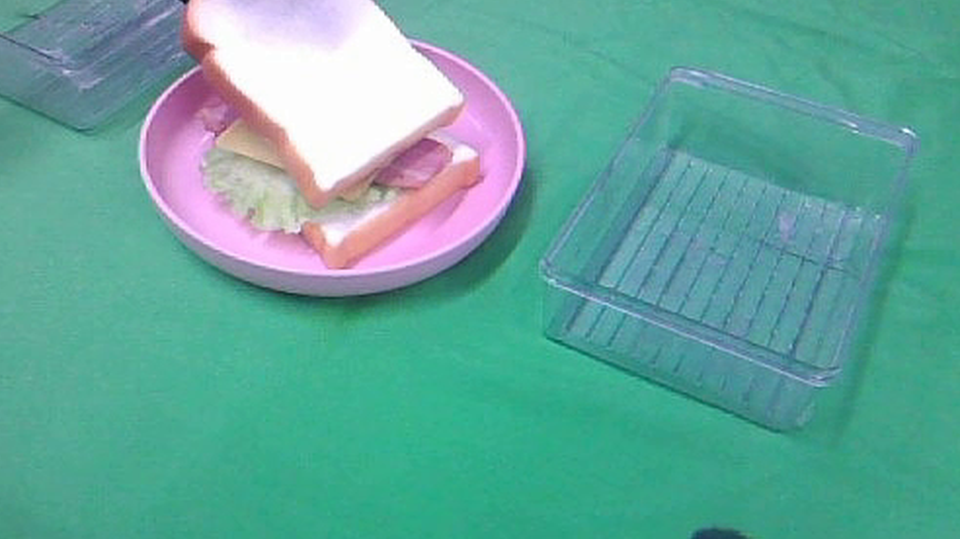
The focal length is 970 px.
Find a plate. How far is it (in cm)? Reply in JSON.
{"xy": [266, 258], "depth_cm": 49.3}
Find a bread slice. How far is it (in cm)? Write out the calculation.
Position in the image: (309, 59)
Edges: (246, 118), (378, 8)
Apparent size = sqrt((378 - 246)^2 + (118 - 8)^2) = 172 px
Actual size: about 9.2 cm
Distance = focal length * actual size / apparent size = 970 * 9.2 / 172 = 51.9 cm
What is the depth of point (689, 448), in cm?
43.0
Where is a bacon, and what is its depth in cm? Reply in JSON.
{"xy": [426, 157], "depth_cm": 51.5}
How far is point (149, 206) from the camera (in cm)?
53.0
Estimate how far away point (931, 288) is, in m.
0.499
